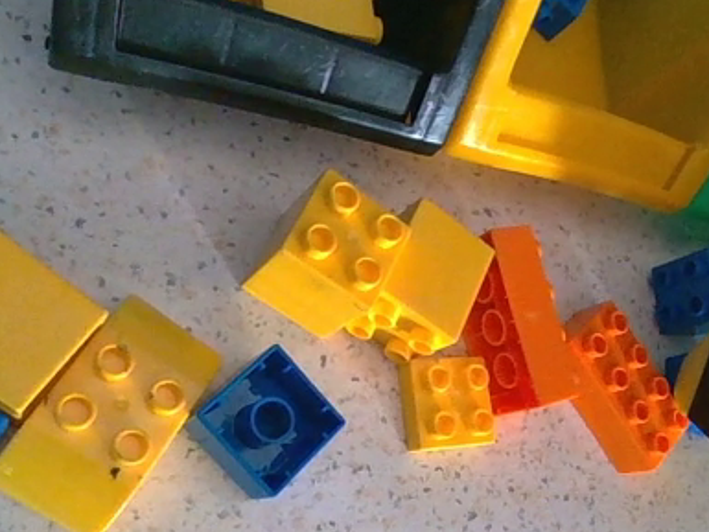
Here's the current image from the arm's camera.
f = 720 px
Approaching the yellow brick at pixel (446, 389) to sweep it over to the yellow lego at pixel (89, 444): come at it from the left or right, in camera terms?
right
Using column numbers that increase to the right, is the column of the yellow lego at pixel (89, 444) the smaller number compared with the yellow brick at pixel (446, 389)?
yes
